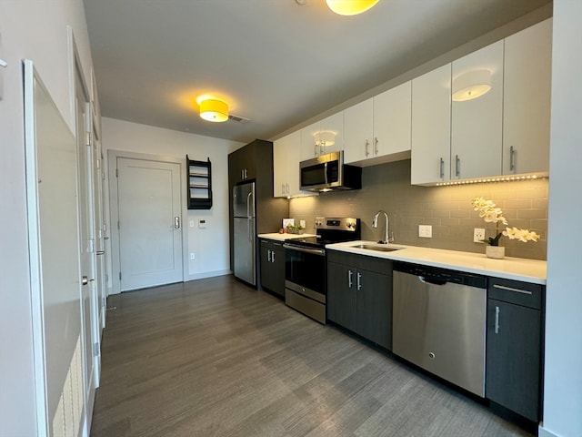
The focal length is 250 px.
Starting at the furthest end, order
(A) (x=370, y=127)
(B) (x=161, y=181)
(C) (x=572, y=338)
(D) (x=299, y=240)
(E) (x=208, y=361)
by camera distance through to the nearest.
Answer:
(B) (x=161, y=181), (D) (x=299, y=240), (A) (x=370, y=127), (E) (x=208, y=361), (C) (x=572, y=338)

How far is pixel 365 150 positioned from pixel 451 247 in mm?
1234

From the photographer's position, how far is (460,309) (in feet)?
5.46

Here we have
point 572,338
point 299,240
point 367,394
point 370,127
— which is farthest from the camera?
point 299,240

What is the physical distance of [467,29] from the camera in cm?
195

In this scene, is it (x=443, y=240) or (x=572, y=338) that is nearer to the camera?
(x=572, y=338)

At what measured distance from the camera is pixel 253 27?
1931 millimetres

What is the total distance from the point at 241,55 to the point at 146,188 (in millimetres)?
2801

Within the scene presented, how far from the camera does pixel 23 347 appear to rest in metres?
0.60

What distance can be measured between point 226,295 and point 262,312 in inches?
34.6

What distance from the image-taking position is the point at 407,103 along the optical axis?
221 centimetres

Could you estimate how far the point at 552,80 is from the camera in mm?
1304

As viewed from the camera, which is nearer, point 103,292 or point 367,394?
point 367,394

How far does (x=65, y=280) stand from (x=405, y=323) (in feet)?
7.05

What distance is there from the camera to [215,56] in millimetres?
2279

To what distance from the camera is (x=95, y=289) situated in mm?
1978

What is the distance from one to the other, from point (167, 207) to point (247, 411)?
3.54m

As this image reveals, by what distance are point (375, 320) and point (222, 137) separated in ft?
13.2

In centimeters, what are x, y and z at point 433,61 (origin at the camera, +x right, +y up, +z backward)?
(136, 150, -237)

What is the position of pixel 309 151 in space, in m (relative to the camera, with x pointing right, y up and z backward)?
(0.25, 0.89, -3.30)

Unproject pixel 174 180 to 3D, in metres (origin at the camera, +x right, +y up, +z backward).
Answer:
(-2.02, 0.65, -4.29)

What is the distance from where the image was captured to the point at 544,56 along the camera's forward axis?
151cm
